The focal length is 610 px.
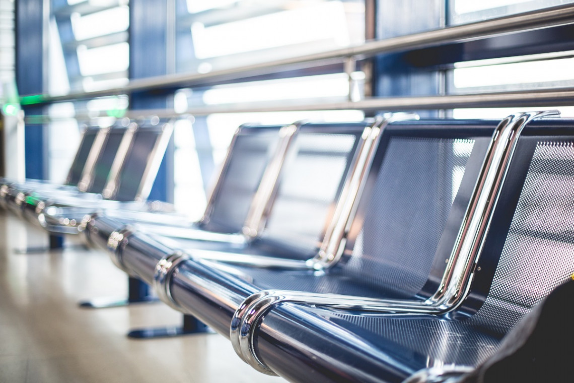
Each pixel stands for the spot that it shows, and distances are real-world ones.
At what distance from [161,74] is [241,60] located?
3.35ft

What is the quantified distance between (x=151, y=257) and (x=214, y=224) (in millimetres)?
863

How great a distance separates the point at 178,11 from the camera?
5.12 m

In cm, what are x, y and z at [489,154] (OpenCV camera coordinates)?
(46, -8, 140)

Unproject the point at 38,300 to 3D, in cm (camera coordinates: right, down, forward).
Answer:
(-114, 50, 281)

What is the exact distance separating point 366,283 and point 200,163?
4.19 meters

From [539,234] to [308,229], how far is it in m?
0.92

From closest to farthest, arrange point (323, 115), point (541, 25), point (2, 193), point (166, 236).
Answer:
point (541, 25)
point (166, 236)
point (323, 115)
point (2, 193)

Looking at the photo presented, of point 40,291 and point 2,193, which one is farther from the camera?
point 2,193

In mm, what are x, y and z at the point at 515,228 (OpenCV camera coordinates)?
(484, 78, 1297)

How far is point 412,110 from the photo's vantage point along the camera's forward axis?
2.07 m

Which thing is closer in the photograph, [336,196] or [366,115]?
[336,196]

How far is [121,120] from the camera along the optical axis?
4688 millimetres

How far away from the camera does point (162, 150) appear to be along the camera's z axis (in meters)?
3.75

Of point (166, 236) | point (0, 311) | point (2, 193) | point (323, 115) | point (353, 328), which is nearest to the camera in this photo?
point (353, 328)

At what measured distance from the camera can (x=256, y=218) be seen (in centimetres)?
233

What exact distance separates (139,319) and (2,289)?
0.90 meters

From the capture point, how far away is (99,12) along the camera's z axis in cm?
726

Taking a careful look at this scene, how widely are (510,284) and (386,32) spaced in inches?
54.0

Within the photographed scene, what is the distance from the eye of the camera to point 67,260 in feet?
12.6

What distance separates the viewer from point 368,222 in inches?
69.6

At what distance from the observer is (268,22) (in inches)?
208

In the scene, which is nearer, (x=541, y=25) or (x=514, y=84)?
(x=541, y=25)
